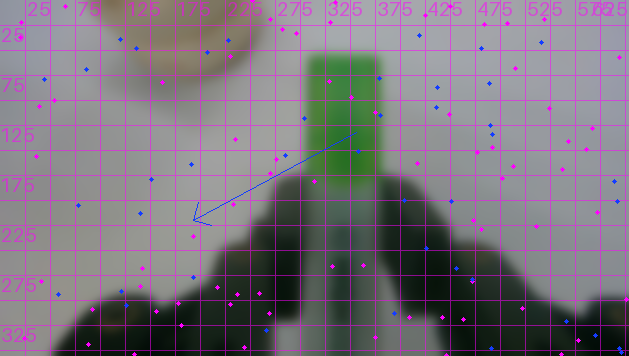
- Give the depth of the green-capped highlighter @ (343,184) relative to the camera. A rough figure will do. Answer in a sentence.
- From the viewpoint of this photo, the green-capped highlighter @ (343,184) is 82 mm away.
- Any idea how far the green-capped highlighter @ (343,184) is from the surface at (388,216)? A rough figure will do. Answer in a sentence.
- Going straight from the green-capped highlighter @ (343,184) to the surface at (388,216) covers 15 mm.
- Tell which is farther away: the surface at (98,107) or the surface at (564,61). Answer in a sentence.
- Between the surface at (98,107) and the surface at (564,61), the one lying at greater depth is the surface at (98,107).
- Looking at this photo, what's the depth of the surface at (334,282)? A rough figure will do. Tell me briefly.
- The surface at (334,282) sits 81 mm from the camera.
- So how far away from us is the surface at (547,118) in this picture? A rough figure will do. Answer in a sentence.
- In this image, the depth of the surface at (547,118) is roughly 184 mm.
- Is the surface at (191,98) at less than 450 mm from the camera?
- Yes
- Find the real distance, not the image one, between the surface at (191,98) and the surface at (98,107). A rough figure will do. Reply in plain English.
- Straight-line distance, the surface at (191,98) to the surface at (98,107): 73 mm.
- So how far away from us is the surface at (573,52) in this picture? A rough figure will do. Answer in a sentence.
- The distance between the lens and the surface at (573,52) is 200 mm.
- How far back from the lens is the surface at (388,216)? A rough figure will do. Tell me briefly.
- The scene depth at the surface at (388,216) is 86 mm.
